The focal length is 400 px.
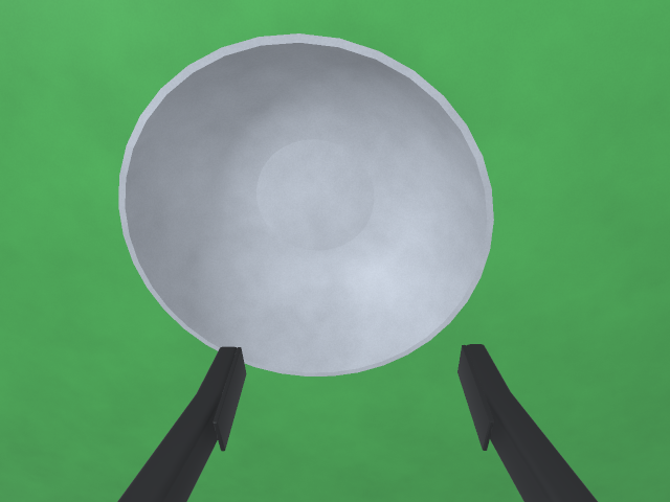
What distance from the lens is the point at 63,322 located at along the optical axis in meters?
0.30

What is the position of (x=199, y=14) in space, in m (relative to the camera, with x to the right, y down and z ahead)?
(-0.068, -0.119, 0.202)

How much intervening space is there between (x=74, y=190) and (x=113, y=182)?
1.07 inches

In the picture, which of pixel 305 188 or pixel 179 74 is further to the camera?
pixel 305 188

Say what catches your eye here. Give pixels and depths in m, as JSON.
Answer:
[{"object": "bowl", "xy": [306, 204], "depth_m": 0.244}]

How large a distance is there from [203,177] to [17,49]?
11.8 centimetres

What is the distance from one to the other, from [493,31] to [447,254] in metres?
0.11

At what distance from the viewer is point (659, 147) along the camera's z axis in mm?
222

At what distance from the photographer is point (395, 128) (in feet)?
0.67

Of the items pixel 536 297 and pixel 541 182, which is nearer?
pixel 541 182

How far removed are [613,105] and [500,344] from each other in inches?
6.64

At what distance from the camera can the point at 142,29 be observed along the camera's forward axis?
20.7 cm

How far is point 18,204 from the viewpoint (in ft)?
0.85

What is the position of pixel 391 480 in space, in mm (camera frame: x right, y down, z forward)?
(53, 216, 377)

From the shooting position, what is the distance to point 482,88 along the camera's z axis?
0.695 ft

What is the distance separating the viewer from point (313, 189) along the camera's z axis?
0.24m

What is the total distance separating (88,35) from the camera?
209 mm

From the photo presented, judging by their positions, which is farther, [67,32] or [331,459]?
[331,459]
